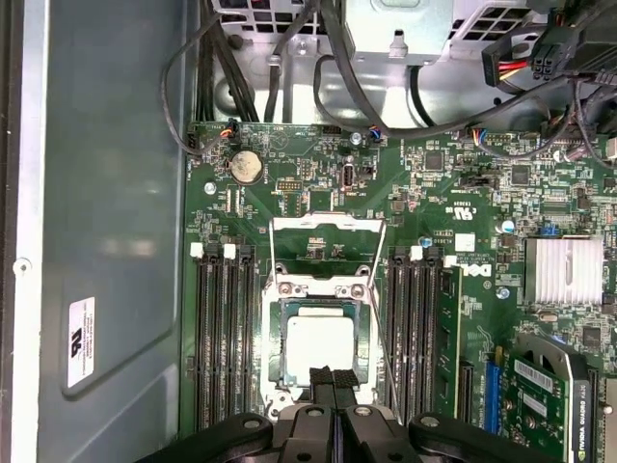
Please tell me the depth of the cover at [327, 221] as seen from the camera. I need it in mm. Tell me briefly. The depth is 249 mm.
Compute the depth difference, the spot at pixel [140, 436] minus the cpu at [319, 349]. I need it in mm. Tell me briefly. Just about -37 mm.
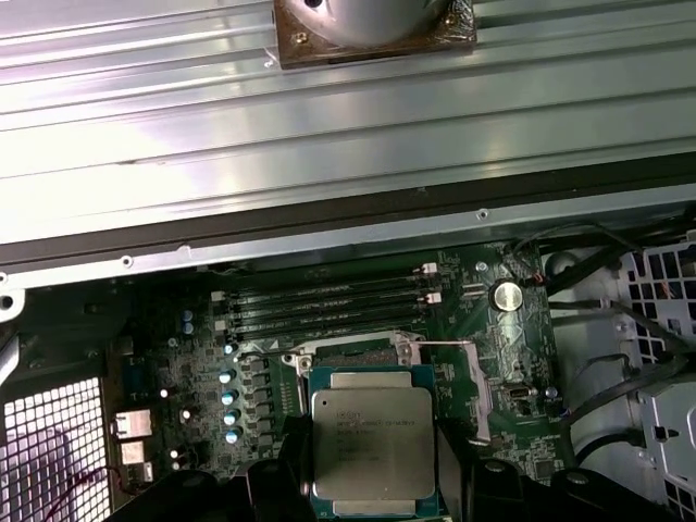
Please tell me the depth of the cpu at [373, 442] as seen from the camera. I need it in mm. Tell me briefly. The depth is 154 mm.
